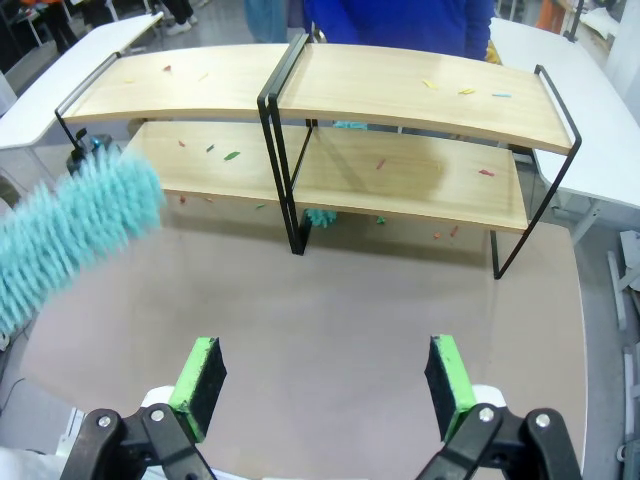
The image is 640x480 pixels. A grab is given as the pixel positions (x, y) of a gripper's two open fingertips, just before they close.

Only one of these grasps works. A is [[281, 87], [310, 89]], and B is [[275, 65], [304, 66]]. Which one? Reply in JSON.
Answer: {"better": "B", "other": "finger_hits_object"}

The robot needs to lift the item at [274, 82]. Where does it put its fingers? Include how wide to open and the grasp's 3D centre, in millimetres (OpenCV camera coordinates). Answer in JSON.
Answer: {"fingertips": [[267, 74], [303, 73]], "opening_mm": 51, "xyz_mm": [-49, -244, 467]}

